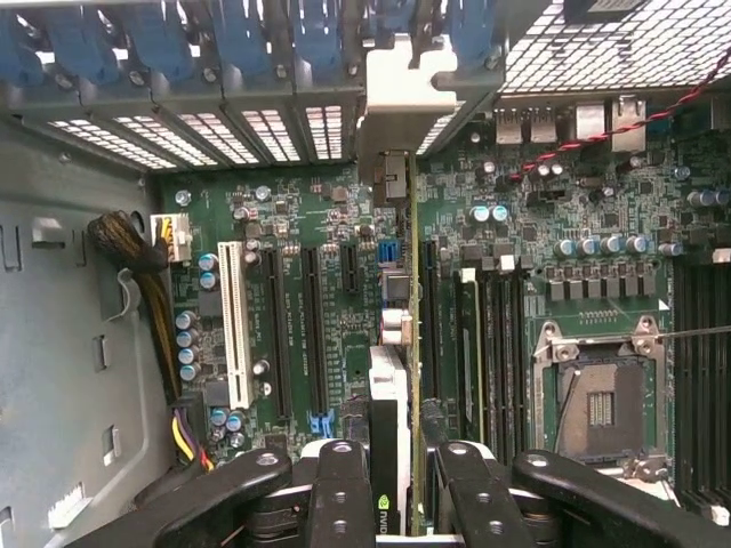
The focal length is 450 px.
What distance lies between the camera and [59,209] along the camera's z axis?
16.0 cm

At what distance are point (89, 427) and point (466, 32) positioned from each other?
0.615ft

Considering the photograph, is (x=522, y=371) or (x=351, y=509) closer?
(x=351, y=509)

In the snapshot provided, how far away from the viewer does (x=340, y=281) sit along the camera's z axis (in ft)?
0.793

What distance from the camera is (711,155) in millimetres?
247

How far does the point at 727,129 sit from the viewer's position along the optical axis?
0.735 feet

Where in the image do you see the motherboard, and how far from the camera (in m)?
[310,298], 0.235 m

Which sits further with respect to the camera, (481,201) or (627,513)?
(481,201)

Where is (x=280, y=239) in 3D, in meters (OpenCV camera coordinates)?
(-0.045, -0.022, 0.239)

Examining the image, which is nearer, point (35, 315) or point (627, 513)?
point (627, 513)

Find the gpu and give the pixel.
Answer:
(388, 389)

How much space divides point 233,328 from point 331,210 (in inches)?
3.13

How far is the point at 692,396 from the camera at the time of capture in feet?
0.831

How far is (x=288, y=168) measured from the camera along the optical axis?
237mm

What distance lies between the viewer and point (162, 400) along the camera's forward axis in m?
0.235

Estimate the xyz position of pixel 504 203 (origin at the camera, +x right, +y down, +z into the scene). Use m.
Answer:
(0.076, -0.041, 0.243)

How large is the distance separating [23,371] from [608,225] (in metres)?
0.268

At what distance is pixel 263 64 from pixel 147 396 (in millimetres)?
170

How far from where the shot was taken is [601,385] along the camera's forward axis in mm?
249
